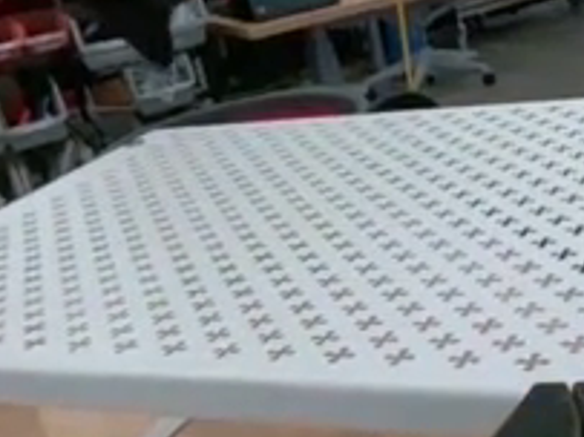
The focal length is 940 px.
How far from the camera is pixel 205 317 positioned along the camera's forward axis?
0.261m

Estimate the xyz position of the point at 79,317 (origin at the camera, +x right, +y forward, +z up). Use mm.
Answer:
(-59, 282, -29)

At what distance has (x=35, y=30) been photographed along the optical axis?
2316 millimetres

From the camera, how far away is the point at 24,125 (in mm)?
2327

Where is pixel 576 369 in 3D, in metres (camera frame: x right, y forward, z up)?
(0.060, 0.187, -0.032)

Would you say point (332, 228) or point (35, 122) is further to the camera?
point (35, 122)

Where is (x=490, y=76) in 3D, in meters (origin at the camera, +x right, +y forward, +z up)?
(0.905, 4.153, 0.646)

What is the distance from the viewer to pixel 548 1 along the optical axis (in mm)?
5235

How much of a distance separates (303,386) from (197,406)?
0.033 metres

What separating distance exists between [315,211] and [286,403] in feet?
0.364

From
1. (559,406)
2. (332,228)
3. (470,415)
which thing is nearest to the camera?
(559,406)

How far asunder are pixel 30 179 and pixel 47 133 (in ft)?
0.393

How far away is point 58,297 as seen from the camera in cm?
30.1

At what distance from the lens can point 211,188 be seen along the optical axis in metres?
0.371

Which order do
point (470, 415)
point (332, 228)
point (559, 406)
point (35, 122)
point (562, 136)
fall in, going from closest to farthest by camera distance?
point (559, 406)
point (470, 415)
point (332, 228)
point (562, 136)
point (35, 122)

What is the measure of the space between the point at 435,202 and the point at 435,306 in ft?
0.245

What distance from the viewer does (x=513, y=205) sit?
0.283 meters

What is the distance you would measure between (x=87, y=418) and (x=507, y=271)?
1.101ft

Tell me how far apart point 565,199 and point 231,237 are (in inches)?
4.31

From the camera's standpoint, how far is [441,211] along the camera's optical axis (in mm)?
293

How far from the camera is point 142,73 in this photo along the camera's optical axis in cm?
235.1

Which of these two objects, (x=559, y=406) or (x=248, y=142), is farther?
(x=248, y=142)
